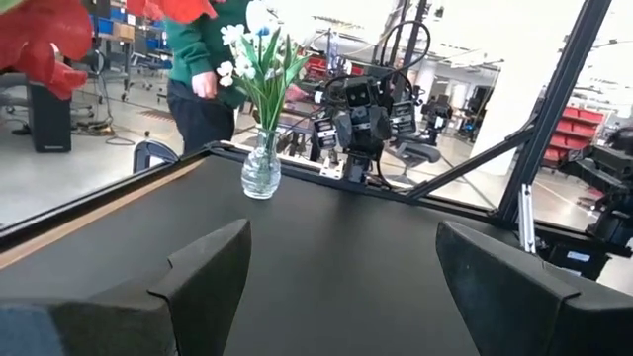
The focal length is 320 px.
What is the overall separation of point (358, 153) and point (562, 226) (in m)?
0.551

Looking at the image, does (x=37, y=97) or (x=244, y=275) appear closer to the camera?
(x=244, y=275)

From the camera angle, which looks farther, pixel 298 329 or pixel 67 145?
pixel 67 145

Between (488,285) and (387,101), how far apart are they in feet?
1.918

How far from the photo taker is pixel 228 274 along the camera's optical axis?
8.5 centimetres

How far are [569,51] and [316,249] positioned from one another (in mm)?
643

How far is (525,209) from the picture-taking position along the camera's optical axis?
704 millimetres

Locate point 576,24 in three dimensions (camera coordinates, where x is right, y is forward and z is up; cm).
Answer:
(51.2, 63.0, 31.1)

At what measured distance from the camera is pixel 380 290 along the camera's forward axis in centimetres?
43.2

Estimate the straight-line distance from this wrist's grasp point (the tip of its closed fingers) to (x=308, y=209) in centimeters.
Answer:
52.6

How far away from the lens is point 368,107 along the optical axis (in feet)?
1.917

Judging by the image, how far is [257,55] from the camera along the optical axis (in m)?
0.524

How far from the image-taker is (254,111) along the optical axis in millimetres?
580

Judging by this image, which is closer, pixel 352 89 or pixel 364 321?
pixel 364 321

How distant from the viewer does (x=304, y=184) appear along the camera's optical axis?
759 mm

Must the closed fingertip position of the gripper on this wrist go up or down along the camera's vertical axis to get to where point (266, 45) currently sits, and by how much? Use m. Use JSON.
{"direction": "up", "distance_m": 0.239}

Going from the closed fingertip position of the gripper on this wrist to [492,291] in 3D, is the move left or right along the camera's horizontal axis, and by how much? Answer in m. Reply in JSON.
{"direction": "right", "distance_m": 0.033}

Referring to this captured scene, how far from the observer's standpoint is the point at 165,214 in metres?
0.500

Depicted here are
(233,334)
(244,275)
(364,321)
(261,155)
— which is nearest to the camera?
(244,275)

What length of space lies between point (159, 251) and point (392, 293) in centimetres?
30.9

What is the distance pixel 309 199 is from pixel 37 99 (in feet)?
10.751

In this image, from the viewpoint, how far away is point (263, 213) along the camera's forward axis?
1.886 feet

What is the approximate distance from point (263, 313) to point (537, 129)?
68.6cm

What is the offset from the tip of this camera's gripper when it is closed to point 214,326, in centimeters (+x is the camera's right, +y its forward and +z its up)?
(-3.5, -3.2, -1.6)

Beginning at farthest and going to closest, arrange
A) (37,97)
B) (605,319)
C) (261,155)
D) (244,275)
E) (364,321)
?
(37,97)
(261,155)
(364,321)
(244,275)
(605,319)

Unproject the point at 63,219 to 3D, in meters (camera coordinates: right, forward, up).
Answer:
(-0.339, 0.421, -0.051)

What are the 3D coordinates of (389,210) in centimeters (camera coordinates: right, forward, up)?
(15.8, 71.9, -6.6)
